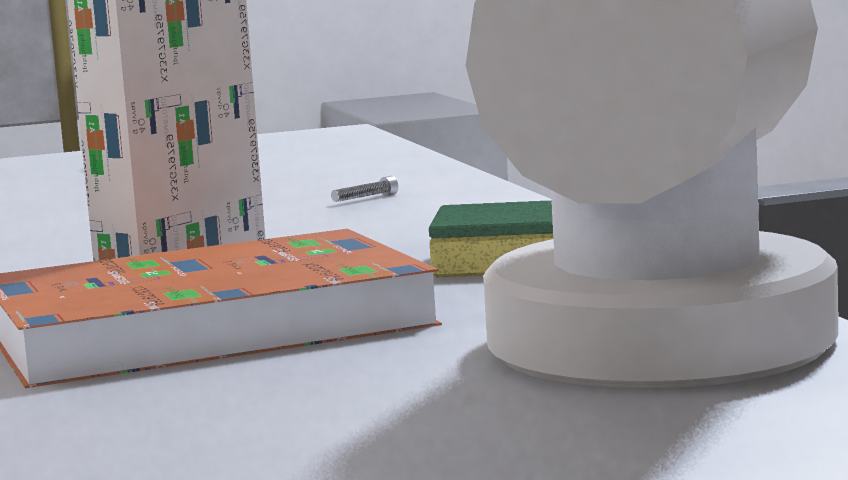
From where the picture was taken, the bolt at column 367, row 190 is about 108.8 cm away.
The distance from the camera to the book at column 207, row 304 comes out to 70.8 cm.
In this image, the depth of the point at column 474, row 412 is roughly 61.2 cm.
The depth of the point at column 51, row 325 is 68.4 cm.
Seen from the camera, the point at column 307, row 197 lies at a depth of 111.8 cm.
